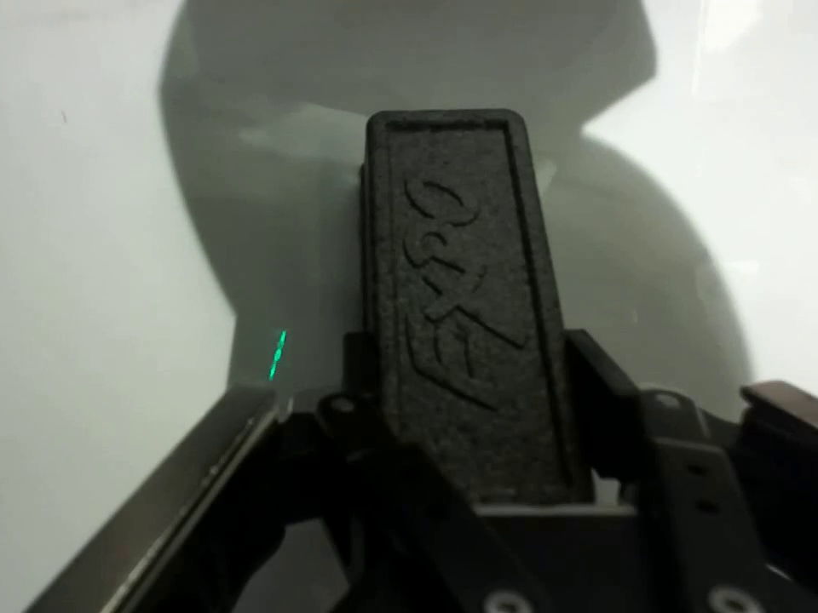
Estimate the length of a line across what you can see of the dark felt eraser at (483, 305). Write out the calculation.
Physical span ~ 4.9 cm
Edge pixels: (364, 327), (556, 293)
Span in pixels = sqrt((556 - 364)**2 + (327 - 293)**2) = 195 px
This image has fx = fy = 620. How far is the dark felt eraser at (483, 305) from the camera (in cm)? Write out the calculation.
Depth = focal length * physical span / span in pixels = 620 * 4.9 / 195 = 15.6 cm
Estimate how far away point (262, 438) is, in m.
0.112
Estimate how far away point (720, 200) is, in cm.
22.5
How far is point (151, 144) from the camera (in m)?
0.231
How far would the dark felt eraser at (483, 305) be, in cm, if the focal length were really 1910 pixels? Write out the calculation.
Depth = focal length * physical span / span in pixels = 1910 * 4.9 / 195 = 48.0 cm
